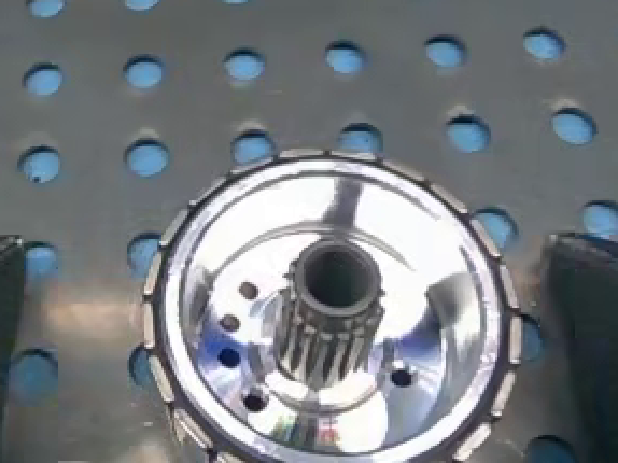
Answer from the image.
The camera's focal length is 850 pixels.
> Please report the distance between the lens and the roller at pixel (330, 343). (in centimetres) Reply in plain English.
Estimated at 9.1 cm.
> Who is nearer to the camera, pixel (569, 173) or pixel (459, 261)? Reply in plain English.
Pixel (459, 261), I think.
> Find the depth of pixel (37, 296). (in centimetres) Reply in plain English.
Roughly 11.4 cm from the viewpoint.
> Find out if pixel (466, 69) is farther than 30 cm from the camera
No.
> Estimate the true distance between pixel (593, 259) and the roller at pixel (330, 343). (in centimetres) Reply in plain English.
Around 3.2 cm, point to point.
> Taking depth into account, what's the distance between pixel (147, 399) and pixel (218, 373) in centimetres? Reply in plain English.
~2.1 cm
> Let me know the depth of pixel (147, 399). (in centimetres) Reply in plain English.
Maybe 10.9 cm.
> Check: pixel (218, 373) nearer than 4 cm to camera?
No.
